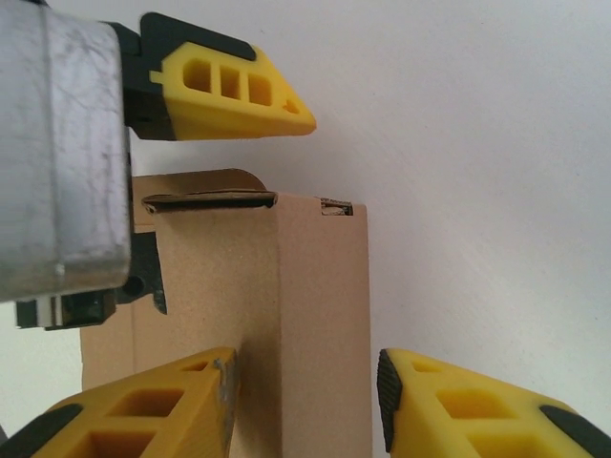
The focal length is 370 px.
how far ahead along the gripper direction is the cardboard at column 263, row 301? about 1.2 cm
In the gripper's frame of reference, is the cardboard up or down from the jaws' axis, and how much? up by 1.2 cm
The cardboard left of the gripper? yep
